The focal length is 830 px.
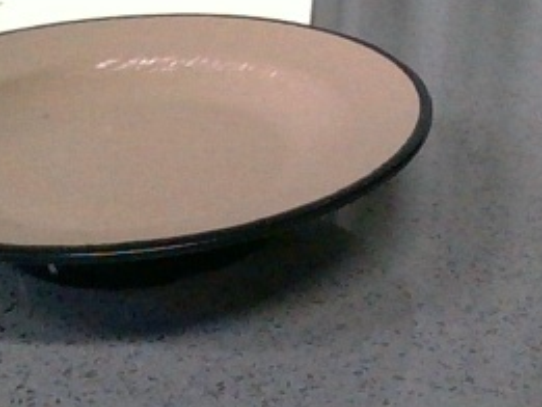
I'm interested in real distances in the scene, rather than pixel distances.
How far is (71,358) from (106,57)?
182 mm

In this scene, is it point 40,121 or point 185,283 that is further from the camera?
point 40,121

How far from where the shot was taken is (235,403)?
232mm

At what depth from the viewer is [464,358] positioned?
0.25m

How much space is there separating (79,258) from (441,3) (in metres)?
0.48

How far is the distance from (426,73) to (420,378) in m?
0.28

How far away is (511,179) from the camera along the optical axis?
36.0 centimetres

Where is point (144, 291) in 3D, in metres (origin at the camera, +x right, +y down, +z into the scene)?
(-0.043, 0.030, 0.285)

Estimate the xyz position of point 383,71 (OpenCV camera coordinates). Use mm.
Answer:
(46, -53, 339)

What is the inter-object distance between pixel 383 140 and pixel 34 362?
136mm

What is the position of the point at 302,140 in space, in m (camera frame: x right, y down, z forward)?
(0.013, -0.025, 0.339)

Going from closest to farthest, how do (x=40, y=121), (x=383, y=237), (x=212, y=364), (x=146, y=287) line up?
1. (x=212, y=364)
2. (x=146, y=287)
3. (x=383, y=237)
4. (x=40, y=121)

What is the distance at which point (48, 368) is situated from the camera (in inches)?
9.80

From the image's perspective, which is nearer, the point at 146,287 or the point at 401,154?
the point at 401,154

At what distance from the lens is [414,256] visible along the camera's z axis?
0.30 meters

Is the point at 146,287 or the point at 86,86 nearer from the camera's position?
the point at 146,287

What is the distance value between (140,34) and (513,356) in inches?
9.40

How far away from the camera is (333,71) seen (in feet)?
1.17

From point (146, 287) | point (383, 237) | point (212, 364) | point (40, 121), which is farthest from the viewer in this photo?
point (40, 121)

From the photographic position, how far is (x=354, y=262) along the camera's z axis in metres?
0.30

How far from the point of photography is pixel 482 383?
0.24 metres

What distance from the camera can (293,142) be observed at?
34.0cm
